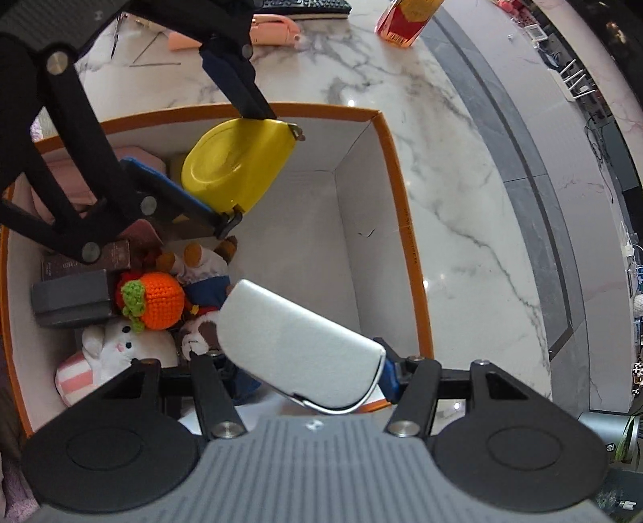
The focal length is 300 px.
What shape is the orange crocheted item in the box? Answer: It is round, like a small pumpkin.
What is the true 3D distance from the brown box at column 113, row 257 to the surface at column 150, row 135? Answer: 96 mm.
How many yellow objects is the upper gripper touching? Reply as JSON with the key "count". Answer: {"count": 1}
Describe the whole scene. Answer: A gripper reaches over an open white box with an orange rim on a marble surface. Soft toys and a dark grey box are gathered on one side of it, and a yellow object and a silvery-white rounded object are by the gripper's arms. A grey floor and another pale surface with assorted items can be seen beyond the table.
Distance of the spot at column 200, row 261 from the lens? Answer: 219 mm.
the depth at the surface at column 114, row 120? Answer: 154 mm.
